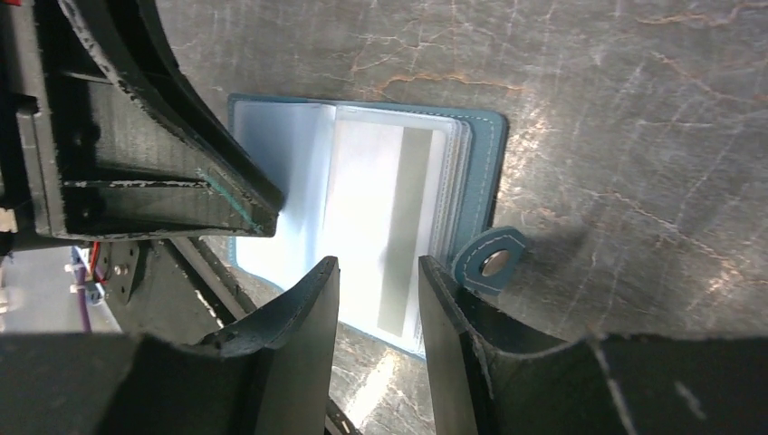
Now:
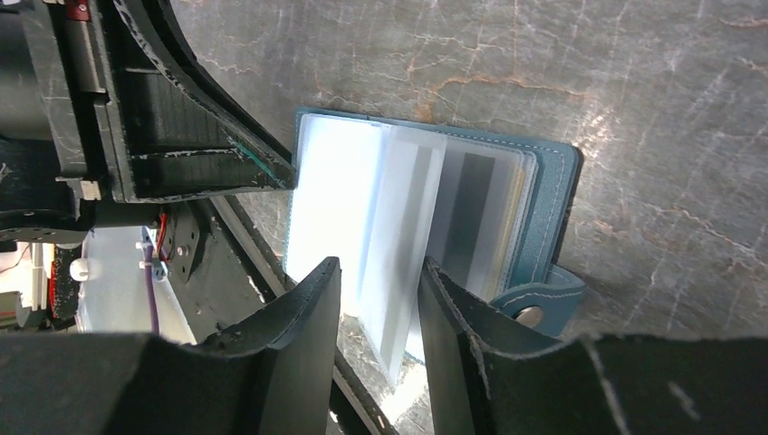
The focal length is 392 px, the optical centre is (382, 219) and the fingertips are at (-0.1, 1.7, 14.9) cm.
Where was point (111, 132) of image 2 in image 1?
[39, 151]
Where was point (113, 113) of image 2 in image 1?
[43, 127]
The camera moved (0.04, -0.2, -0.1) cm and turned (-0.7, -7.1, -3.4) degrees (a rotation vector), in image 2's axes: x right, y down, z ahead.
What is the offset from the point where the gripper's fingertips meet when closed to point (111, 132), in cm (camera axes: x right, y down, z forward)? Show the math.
Match in image 1: (39, 151)
Lens distortion: small
Without the rotation = (39, 151) rotated by (0.7, 7.1, 3.4) degrees = (120, 135)
Parallax in x = 120 - 111 = 9 px, too small to triangulate
Estimated depth: about 17.3 cm
Right of the camera: about -12.1 cm
Down from the camera: about -3.9 cm
From the fingertips = (right, down, depth) - fingertips = (-12.1, -3.9, 17.3) - (-0.1, 1.7, 14.9) = (-12.0, -5.6, 2.4) cm
If I closed now, would that point be between the fingertips? no
